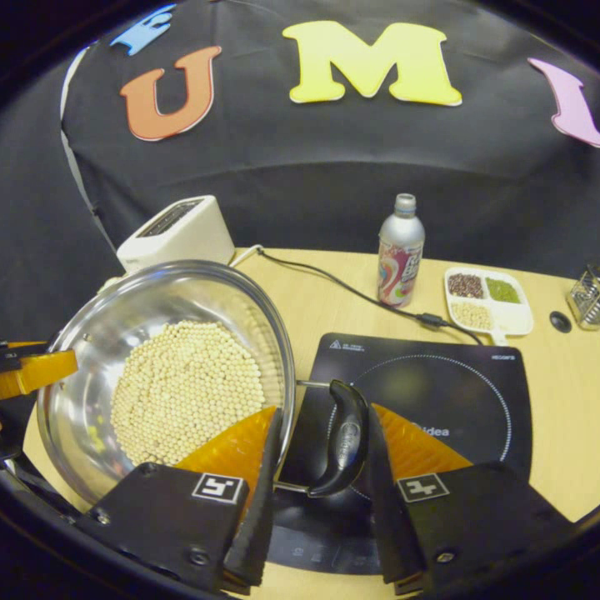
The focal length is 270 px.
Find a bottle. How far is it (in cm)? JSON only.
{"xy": [403, 230], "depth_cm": 34.7}
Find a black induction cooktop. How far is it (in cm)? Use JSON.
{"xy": [452, 386], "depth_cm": 27.6}
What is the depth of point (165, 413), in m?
0.182
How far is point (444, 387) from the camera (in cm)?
27.6
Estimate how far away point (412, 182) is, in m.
0.521
